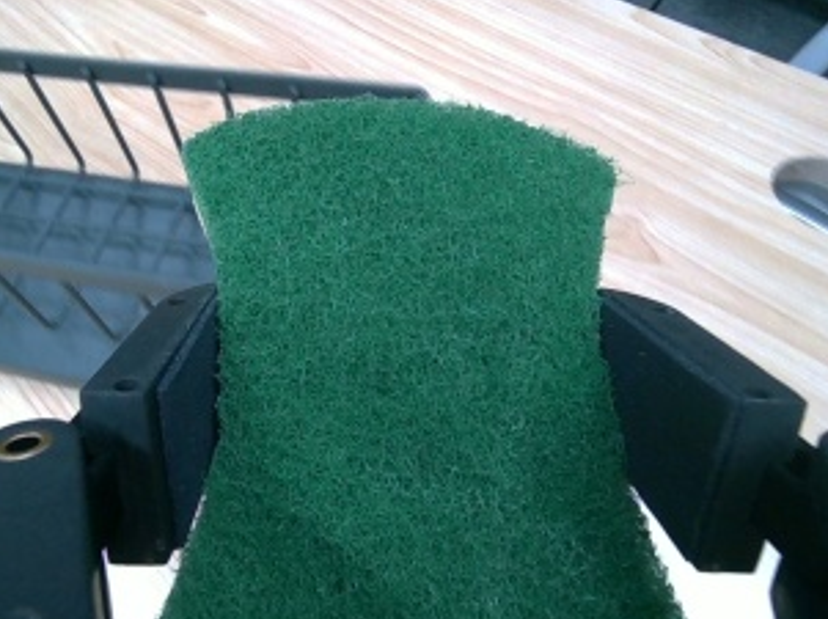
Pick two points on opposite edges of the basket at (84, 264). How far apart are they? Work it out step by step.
Real size: about 12.9 cm
Edge pixels: (74, 381), (104, 61)
Apparent size = sqrt((104 - 74)^2 + (381 - 61)^2) = 321 px
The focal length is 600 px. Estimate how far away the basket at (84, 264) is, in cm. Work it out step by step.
Distance = focal length * real size / apparent size = 600 * 12.9 / 321 = 24.1 cm
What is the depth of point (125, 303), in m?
0.25
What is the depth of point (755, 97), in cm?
33.4
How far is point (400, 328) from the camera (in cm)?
8.1
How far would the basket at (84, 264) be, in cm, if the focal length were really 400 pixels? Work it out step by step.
Distance = focal length * real size / apparent size = 400 * 12.9 / 321 = 16.1 cm
